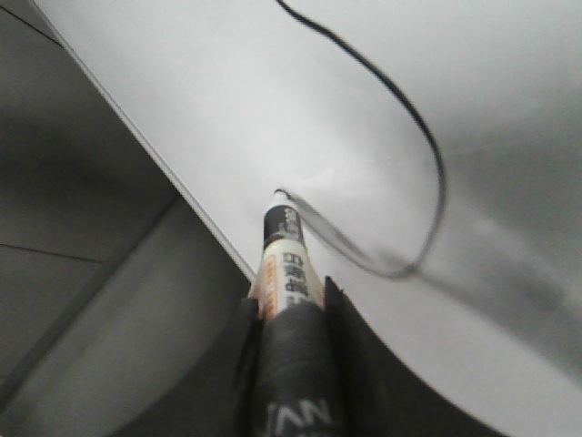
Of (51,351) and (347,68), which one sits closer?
(347,68)

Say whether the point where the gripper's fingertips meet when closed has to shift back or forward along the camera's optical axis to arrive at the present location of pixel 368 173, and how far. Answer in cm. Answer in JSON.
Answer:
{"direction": "forward", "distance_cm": 2.7}

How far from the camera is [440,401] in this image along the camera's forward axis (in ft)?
0.23

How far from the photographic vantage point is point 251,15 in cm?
15.2

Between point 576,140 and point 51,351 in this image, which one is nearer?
point 576,140

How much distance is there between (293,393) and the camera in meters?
0.07

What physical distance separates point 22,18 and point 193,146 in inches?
23.52

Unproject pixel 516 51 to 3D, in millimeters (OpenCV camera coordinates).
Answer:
(42, -29, 83)

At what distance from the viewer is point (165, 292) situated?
48.98 inches

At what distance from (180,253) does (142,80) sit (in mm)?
984

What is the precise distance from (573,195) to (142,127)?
1.221 feet

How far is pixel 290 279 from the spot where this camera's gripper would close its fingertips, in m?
0.01

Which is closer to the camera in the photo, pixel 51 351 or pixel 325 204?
pixel 325 204

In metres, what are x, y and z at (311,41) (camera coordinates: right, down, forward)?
(0.007, -0.049, 0.132)

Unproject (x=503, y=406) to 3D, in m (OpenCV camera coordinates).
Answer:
(0.070, 0.065, 0.148)

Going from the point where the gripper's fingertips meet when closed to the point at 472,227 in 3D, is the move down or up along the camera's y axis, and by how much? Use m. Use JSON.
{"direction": "up", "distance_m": 0.027}

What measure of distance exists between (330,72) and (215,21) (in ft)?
0.22

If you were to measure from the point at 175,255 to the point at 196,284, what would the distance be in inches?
4.52

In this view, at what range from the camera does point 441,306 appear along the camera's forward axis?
148 millimetres

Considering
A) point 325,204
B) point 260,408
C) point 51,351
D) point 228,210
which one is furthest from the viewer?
point 51,351

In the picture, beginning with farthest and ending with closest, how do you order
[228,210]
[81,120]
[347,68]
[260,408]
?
[81,120]
[228,210]
[347,68]
[260,408]

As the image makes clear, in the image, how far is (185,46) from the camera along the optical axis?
0.21 metres

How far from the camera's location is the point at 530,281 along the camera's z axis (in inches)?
4.34

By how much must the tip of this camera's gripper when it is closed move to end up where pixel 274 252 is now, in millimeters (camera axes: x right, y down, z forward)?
(-7, -18, 20)

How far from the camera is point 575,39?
7.4cm

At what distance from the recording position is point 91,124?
920 millimetres

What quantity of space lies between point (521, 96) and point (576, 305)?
50 millimetres
